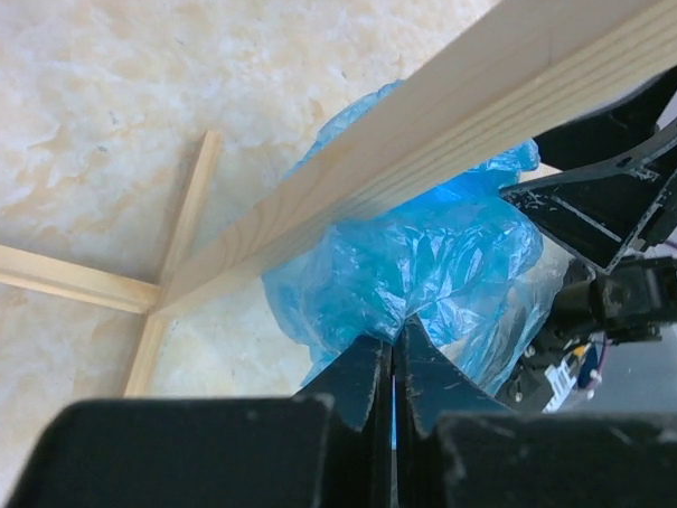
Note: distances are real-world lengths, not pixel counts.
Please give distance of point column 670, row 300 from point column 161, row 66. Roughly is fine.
Around 50 cm

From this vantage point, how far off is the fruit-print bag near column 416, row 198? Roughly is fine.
Not in frame

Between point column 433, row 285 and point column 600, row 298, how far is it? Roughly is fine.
Around 42 cm

